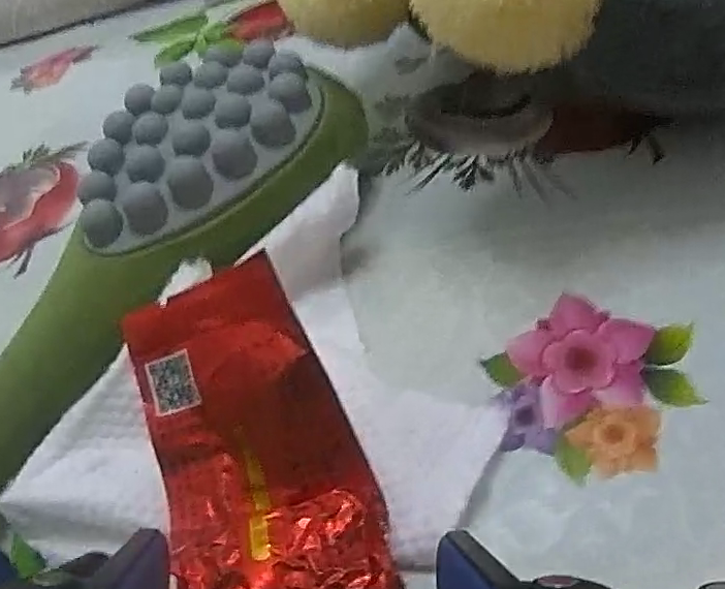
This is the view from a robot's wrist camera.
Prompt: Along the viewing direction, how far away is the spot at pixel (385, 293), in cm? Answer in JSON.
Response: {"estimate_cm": 23.8}

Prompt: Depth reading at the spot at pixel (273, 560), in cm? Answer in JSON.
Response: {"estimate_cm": 16.1}

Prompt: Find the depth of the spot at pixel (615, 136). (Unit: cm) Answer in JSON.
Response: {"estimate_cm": 26.0}

